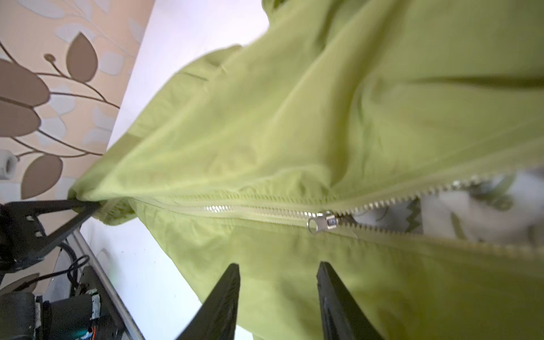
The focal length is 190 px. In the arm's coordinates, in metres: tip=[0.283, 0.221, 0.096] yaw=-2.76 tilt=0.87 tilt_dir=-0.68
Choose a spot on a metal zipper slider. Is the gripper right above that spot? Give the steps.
Metal zipper slider: pixel (325, 221)
Going straight down, the gripper lands at: (315, 256)
Offset right in the picture ≈ 0.011 m
Offset up in the picture ≈ 0.024 m
Picture right, in the arm's axes = (cos(yaw), sin(yaw)) = (cos(-2.76), sin(-2.76)) = (-0.928, -0.372)
Picture up, in the arm's axes = (-sin(yaw), cos(yaw)) = (0.372, -0.928)
Move = offset right × picture right + offset up × picture up = 0.011 × (-0.928, -0.372) + 0.024 × (0.372, -0.928) = (-0.001, -0.026) m
Goal = tip + move = (0.283, 0.221) + (-0.001, -0.026) = (0.282, 0.195) m
Length of the move = √((-0.001)² + (-0.026)²) = 0.026 m
Lined up (within 0.02 m)? 0.026 ≥ 0.02, so no
